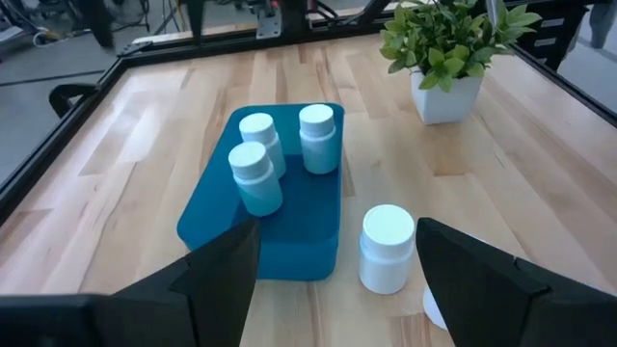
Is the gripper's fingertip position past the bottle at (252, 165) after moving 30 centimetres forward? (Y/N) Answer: Y
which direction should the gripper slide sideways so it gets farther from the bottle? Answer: Right
